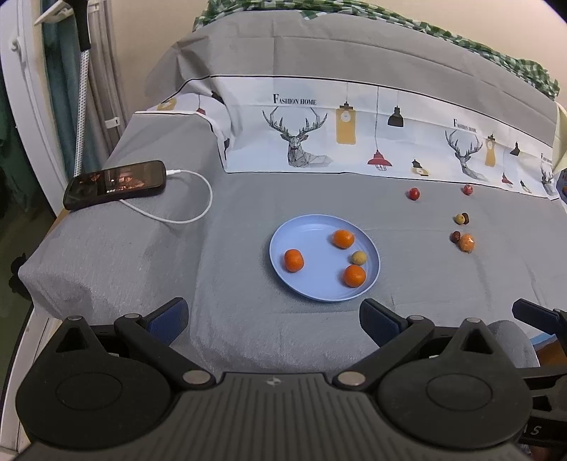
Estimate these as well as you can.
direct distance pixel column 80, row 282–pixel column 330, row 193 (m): 0.535
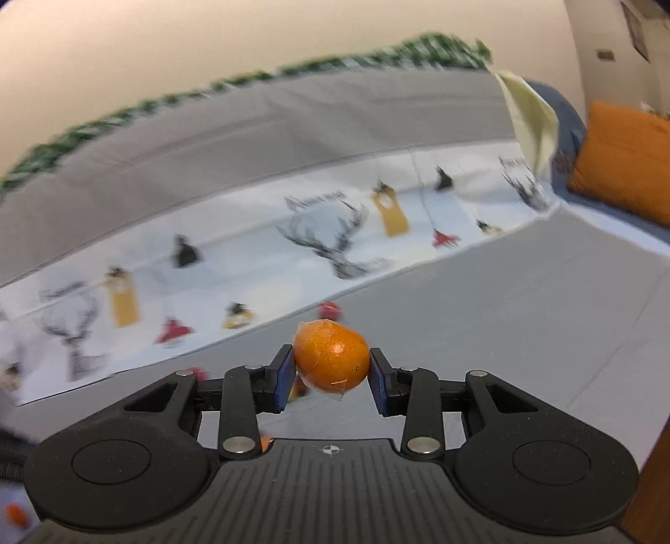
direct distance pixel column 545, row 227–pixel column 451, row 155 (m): 0.303
